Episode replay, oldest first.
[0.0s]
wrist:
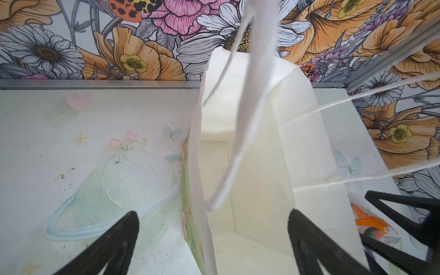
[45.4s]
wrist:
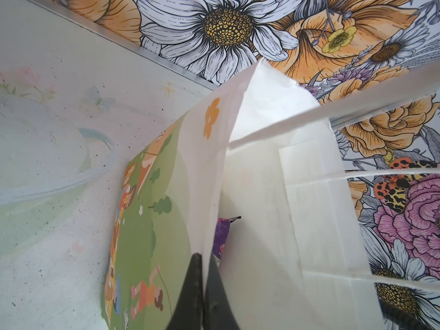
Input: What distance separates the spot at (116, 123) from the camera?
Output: 12 inches.
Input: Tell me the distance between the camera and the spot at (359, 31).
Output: 17 inches.
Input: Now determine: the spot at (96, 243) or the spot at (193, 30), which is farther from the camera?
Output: The spot at (193, 30).
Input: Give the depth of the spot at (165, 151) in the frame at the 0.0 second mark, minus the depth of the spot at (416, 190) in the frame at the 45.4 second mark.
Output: -8 inches.
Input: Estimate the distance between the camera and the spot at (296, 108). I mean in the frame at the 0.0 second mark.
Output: 8 inches.
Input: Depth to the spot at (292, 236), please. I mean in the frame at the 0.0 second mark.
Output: 4 inches.
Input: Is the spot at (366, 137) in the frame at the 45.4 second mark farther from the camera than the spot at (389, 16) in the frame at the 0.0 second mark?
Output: Yes.
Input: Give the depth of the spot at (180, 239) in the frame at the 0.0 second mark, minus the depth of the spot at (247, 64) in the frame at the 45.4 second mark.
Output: -6 inches.
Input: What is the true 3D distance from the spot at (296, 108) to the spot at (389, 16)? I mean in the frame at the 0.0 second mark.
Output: 19 inches.
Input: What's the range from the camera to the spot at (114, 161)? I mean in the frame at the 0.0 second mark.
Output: 14 inches.
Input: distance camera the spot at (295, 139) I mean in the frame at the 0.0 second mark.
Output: 8 inches.
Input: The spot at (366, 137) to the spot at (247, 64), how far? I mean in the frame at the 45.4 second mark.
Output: 20 inches.
